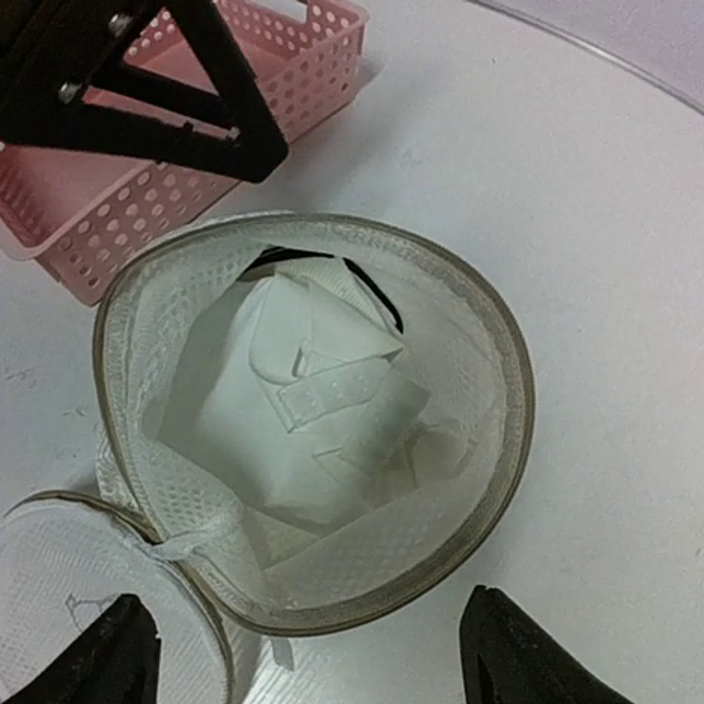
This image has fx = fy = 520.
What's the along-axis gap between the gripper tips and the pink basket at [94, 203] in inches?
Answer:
8.2in
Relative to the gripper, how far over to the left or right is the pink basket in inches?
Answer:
left by 4.7in
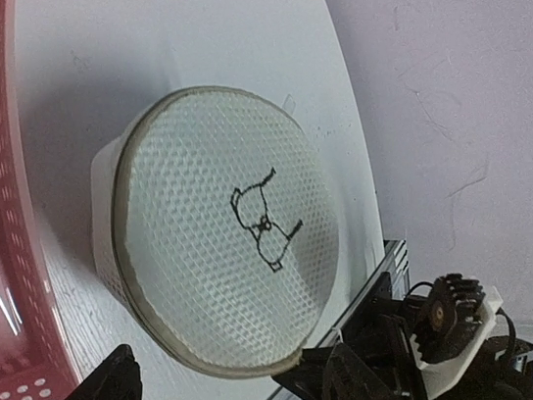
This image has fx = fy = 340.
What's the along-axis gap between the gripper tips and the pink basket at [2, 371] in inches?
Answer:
1.8in
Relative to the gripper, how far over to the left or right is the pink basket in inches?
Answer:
left by 6.8in
